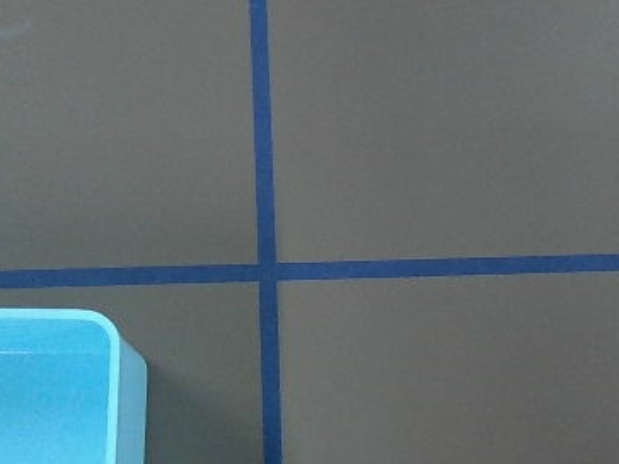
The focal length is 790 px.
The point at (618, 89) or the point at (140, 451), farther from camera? point at (618, 89)
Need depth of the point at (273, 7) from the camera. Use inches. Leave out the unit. 18.5
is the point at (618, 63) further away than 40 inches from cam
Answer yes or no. No
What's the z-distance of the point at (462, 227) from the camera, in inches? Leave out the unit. 17.4
